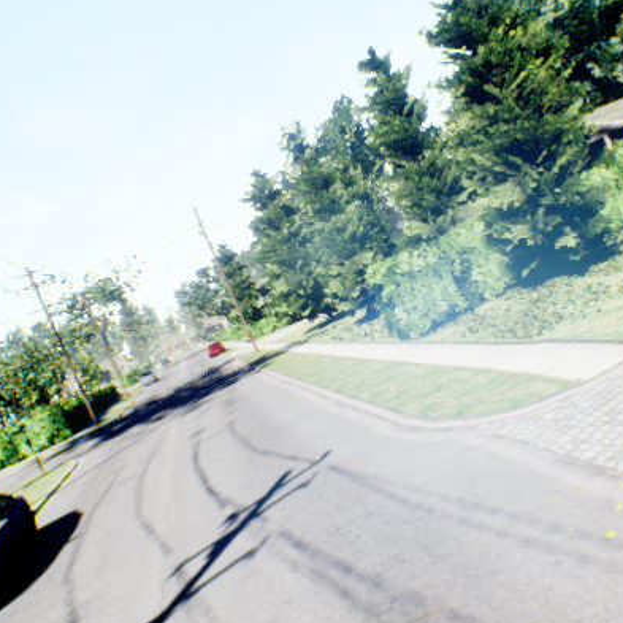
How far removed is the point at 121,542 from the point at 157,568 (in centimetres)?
242

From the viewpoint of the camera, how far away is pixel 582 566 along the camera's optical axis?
4.06m

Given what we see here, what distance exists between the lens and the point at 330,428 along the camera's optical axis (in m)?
11.3

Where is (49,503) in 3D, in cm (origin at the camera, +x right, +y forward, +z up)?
(-827, 1790, -608)

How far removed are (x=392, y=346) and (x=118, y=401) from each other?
4683 centimetres

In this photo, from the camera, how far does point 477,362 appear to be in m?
10.6

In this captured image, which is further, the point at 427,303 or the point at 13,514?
the point at 427,303

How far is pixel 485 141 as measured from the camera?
15039mm

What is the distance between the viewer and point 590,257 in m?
16.4

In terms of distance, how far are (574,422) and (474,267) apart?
11.3m

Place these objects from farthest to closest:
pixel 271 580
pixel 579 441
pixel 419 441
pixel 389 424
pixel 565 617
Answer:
pixel 389 424 > pixel 419 441 > pixel 271 580 > pixel 579 441 > pixel 565 617

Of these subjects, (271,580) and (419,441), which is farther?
(419,441)

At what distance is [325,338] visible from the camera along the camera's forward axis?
28948 mm

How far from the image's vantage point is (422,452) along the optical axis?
25.2 ft

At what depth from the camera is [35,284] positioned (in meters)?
37.0

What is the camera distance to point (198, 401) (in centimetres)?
2636

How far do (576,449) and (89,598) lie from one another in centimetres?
747

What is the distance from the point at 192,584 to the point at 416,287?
442 inches

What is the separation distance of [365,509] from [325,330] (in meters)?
26.5

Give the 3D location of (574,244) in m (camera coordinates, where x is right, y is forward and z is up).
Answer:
(7.98, 14.41, 2.02)

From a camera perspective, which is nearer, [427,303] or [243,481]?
[243,481]

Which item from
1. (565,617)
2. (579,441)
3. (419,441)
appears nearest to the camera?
(565,617)

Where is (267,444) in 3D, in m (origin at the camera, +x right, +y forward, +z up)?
(-0.96, 12.41, -3.09)
